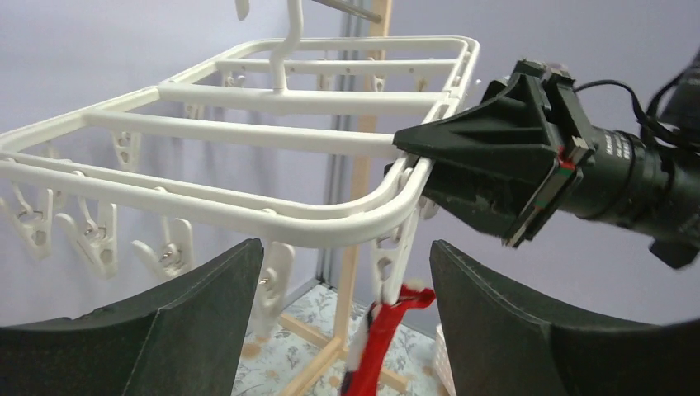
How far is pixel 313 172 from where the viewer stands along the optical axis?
76.9 centimetres

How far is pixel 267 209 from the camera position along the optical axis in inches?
6.59

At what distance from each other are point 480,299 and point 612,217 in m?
0.177

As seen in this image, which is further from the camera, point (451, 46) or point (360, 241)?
point (451, 46)

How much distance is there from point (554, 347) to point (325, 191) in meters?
0.782

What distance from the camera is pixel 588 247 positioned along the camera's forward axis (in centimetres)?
61.0

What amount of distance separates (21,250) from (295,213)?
37.0cm

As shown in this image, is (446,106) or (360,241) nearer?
(360,241)

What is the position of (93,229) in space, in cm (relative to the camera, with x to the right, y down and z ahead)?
(-19.3, 2.1, 26.2)

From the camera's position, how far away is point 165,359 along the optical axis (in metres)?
0.073

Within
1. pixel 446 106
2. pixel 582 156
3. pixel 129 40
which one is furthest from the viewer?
pixel 129 40

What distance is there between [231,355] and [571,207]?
20.7 centimetres

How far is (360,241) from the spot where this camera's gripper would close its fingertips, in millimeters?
11

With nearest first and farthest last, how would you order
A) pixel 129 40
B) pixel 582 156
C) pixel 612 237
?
pixel 582 156 < pixel 129 40 < pixel 612 237

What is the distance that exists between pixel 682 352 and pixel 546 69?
24.7 centimetres

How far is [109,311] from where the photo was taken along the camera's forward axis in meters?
0.076

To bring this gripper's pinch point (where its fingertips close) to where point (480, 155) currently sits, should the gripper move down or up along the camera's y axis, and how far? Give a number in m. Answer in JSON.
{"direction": "up", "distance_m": 0.043}

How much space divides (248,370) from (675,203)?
60.0cm

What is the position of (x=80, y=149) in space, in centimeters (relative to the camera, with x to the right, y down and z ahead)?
(-27.6, -5.3, 35.6)

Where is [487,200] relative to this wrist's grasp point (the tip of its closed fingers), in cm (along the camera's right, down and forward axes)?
(8.2, -2.0, 5.9)

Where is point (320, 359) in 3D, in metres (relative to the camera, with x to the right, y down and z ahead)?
(-0.053, 0.271, 0.607)

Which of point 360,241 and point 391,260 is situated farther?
point 391,260

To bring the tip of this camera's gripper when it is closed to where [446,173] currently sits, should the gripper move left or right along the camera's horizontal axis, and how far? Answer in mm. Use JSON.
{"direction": "right", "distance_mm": 59}

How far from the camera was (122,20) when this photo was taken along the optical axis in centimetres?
37.5

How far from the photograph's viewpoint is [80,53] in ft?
1.153

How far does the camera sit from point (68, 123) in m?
0.284

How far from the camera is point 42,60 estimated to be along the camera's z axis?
0.328 meters
